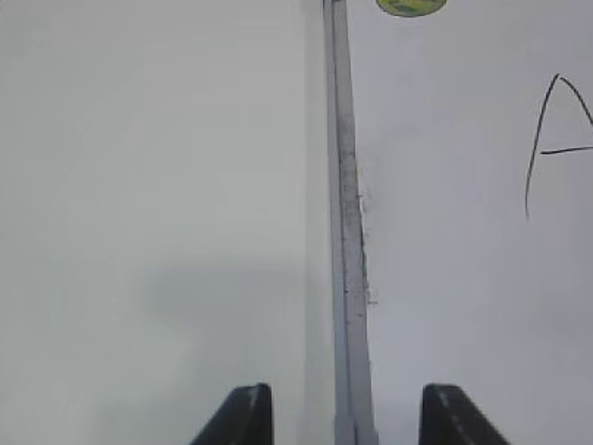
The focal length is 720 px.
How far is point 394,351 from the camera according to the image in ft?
1.193

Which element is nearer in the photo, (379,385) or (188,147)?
(379,385)

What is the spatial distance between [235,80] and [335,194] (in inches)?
5.78

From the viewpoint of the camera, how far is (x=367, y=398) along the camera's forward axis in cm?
34.7

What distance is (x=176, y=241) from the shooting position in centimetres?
44.0

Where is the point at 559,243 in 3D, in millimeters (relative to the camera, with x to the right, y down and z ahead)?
(147, 11, 397)

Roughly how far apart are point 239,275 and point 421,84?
0.648 ft

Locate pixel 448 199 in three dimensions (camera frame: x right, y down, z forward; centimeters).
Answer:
(9.1, -1.4, 43.0)

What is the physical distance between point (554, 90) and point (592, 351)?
20.8cm

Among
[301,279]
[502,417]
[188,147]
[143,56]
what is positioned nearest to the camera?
[502,417]

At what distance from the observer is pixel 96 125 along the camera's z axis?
52.5 cm

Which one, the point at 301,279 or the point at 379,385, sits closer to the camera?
the point at 379,385

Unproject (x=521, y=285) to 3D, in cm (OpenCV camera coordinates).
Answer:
(12.1, 3.4, 38.1)

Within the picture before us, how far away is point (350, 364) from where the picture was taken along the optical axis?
0.362m

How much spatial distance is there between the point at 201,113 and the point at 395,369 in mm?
251

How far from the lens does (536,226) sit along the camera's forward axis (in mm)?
407

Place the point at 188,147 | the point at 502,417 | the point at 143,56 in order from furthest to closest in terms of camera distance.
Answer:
the point at 143,56 > the point at 188,147 > the point at 502,417

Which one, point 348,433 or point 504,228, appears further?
point 504,228

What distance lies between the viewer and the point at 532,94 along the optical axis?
485mm

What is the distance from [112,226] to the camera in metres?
0.455

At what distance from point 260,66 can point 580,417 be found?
0.343 metres

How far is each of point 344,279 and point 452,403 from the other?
29.2cm

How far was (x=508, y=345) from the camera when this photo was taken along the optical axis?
35.7 centimetres
